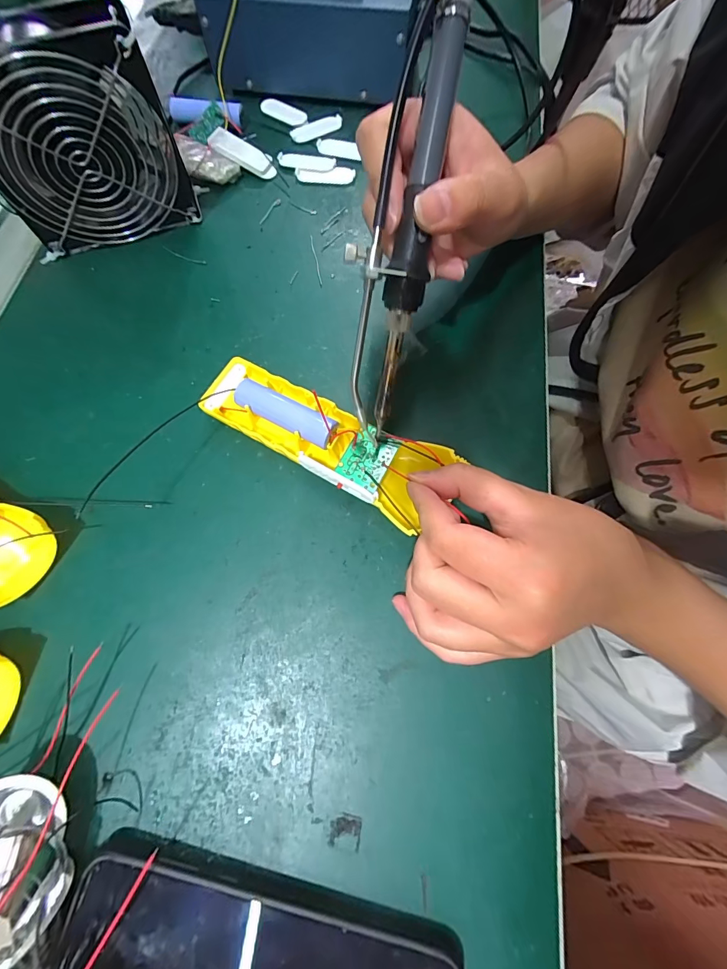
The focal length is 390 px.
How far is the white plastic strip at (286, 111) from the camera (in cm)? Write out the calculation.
Edges: (260, 102), (305, 122)
Actual size ≈ 4.7 cm
Apparent size = √((305 - 260)² + (122 - 102)²) = 49 px
Distance = focal length · actual size / apparent size = 390 · 4.7 / 49 = 37.4 cm
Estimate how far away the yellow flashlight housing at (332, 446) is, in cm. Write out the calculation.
Edges: (202, 396), (420, 529)
Actual size ≈ 15.1 cm
Apparent size = √((420 - 202)² + (529 - 396)²) = 255 px
Distance = focal length · actual size / apparent size = 390 · 15.1 / 255 = 23.1 cm
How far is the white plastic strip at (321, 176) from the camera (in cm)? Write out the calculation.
Edges: (295, 173), (355, 176)
Actual size ≈ 5.3 cm
Apparent size = √((355 - 295)² + (176 - 173)²) = 60 px
Distance = focal length · actual size / apparent size = 390 · 5.3 / 60 = 34.5 cm
